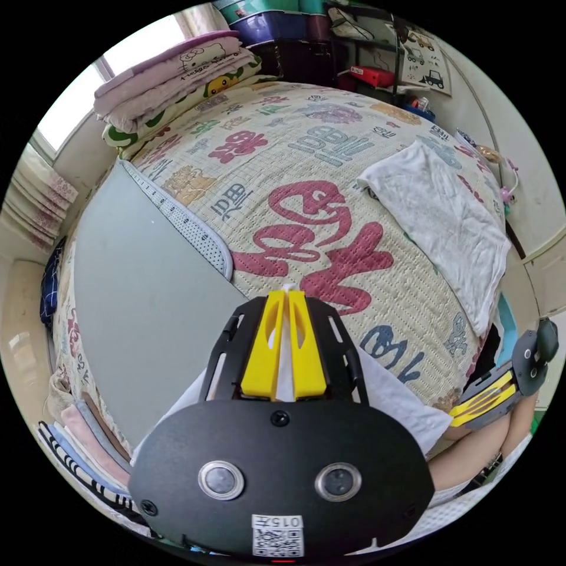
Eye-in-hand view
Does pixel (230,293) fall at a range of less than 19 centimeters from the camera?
no

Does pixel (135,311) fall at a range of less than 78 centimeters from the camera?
yes

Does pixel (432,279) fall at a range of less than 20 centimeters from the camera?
no

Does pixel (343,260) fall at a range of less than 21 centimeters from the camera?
no

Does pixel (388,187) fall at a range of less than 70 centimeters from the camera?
yes

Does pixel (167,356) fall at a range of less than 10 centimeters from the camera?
no

